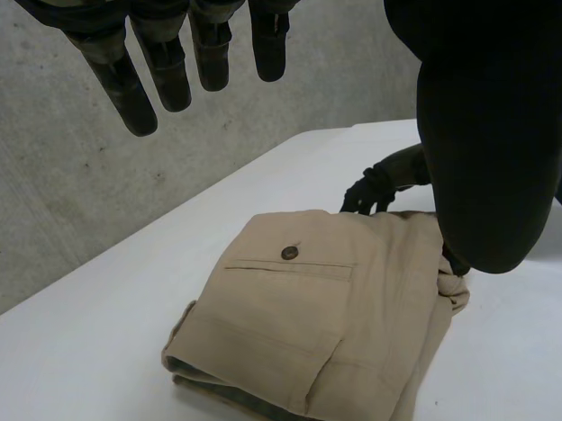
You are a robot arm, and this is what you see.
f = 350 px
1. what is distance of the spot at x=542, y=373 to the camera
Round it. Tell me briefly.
Close to 0.22 m.
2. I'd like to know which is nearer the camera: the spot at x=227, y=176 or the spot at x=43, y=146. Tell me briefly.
The spot at x=43, y=146 is closer to the camera.
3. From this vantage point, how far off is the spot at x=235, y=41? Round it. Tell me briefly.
Roughly 0.83 m from the viewpoint.
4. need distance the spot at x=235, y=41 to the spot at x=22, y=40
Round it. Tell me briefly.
About 0.43 m, straight-line.
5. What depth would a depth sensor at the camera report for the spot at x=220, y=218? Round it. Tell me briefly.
It's 0.61 m away.
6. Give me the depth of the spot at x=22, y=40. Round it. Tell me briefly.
0.55 m.
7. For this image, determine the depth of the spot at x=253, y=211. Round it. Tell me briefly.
0.59 m from the camera.
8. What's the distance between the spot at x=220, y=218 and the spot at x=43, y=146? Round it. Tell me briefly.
Straight line: 0.31 m.
